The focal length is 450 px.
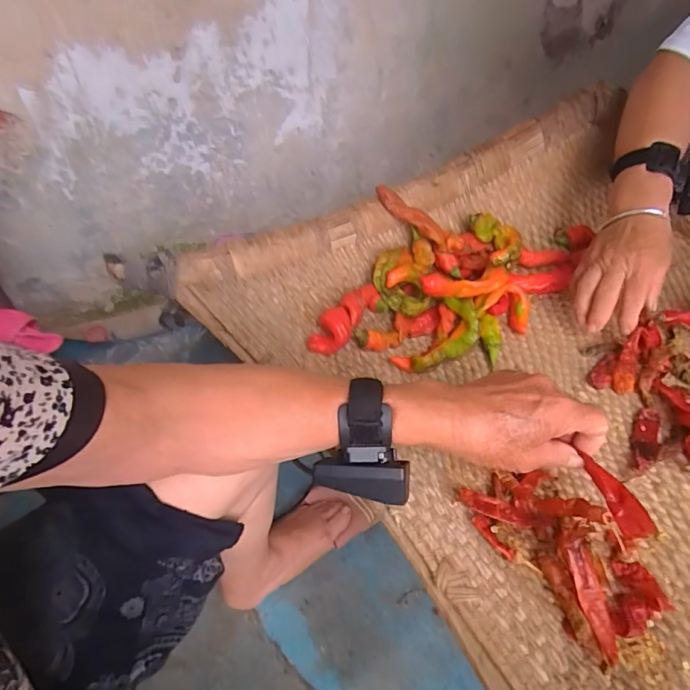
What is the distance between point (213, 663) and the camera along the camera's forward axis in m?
0.625

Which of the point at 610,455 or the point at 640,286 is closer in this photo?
the point at 610,455

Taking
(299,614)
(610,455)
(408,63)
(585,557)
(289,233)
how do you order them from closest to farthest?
1. (585,557)
2. (610,455)
3. (289,233)
4. (299,614)
5. (408,63)

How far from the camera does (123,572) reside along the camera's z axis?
1.093ft

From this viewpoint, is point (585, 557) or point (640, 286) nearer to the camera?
point (585, 557)

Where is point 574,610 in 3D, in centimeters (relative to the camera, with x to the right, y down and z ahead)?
(15.6, 18.0, 30.8)

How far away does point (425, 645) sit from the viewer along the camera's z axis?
2.058ft

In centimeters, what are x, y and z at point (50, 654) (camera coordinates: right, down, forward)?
(-20.3, 21.4, 31.2)

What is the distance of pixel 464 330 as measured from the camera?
1.593 feet

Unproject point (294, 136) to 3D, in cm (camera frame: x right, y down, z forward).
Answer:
(-10.1, -41.3, 89.5)

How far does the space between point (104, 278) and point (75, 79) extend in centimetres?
32.8

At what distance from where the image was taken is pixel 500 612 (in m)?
0.310

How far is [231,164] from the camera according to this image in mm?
867

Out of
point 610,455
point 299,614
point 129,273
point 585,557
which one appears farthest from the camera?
point 299,614

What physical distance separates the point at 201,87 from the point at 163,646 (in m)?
0.780

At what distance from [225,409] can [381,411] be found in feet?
0.333

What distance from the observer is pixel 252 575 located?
569mm

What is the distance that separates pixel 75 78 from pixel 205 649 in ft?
2.766

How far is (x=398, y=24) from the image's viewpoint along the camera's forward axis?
831 mm

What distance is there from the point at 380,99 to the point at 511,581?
0.926m

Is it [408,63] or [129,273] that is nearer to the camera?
[129,273]

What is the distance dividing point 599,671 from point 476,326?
30.2cm

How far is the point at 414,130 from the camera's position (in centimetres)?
102.4
